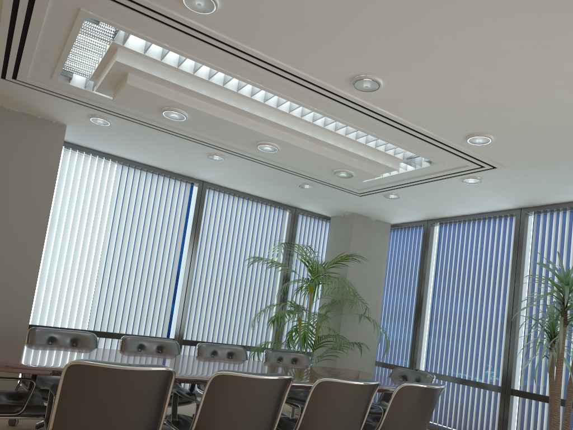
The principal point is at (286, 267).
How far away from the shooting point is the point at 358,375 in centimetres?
534

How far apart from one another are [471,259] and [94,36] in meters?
5.47

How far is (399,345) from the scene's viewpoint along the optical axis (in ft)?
25.6

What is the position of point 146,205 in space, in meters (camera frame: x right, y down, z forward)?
(-1.91, -0.85, 6.76)

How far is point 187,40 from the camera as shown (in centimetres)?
338

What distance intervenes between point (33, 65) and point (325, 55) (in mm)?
2512

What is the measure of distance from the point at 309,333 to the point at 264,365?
2.48m

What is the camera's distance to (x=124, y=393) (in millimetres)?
2866

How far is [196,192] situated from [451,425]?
4.81 m

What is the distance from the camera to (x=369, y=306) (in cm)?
785

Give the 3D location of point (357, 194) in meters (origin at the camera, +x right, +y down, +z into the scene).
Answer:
(0.95, -0.98, 6.63)

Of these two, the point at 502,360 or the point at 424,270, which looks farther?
the point at 424,270

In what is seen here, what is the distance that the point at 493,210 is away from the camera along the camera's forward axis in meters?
6.55

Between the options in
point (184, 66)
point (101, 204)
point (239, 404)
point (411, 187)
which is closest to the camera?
point (239, 404)

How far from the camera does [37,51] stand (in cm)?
386

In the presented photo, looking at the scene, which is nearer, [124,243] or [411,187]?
[411,187]

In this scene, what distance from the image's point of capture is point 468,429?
6461 mm

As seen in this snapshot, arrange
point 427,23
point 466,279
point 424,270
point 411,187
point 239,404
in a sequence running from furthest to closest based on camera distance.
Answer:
point 424,270
point 466,279
point 411,187
point 239,404
point 427,23

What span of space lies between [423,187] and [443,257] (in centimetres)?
177

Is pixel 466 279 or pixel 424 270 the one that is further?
pixel 424 270

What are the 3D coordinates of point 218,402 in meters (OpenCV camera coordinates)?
(-0.44, 0.88, 3.23)

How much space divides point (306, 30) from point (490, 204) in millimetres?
4091

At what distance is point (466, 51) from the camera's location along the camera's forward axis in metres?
3.10
